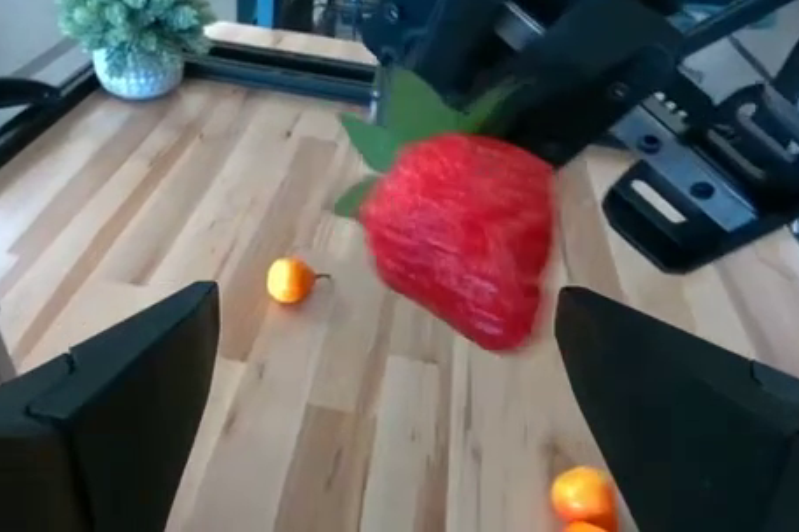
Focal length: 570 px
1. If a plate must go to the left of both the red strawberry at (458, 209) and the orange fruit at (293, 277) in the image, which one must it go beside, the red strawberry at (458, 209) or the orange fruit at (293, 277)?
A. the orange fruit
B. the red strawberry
A
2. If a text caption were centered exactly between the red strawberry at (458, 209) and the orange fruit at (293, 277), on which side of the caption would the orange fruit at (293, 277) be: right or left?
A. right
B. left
B
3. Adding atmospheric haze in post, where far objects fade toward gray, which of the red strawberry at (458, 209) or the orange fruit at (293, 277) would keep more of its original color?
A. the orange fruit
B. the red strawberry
B
